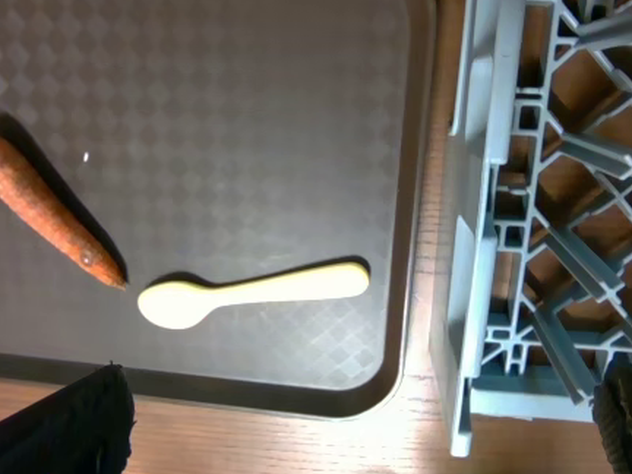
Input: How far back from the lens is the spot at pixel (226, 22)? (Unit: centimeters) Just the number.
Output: 27.2
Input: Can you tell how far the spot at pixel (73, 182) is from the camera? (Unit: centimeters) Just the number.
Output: 32.1
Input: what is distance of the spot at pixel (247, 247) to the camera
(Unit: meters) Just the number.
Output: 0.313
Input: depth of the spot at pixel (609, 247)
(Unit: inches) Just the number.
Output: 10.6
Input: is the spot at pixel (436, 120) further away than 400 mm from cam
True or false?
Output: false
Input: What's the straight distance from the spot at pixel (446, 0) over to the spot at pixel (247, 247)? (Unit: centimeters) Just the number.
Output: 18.7
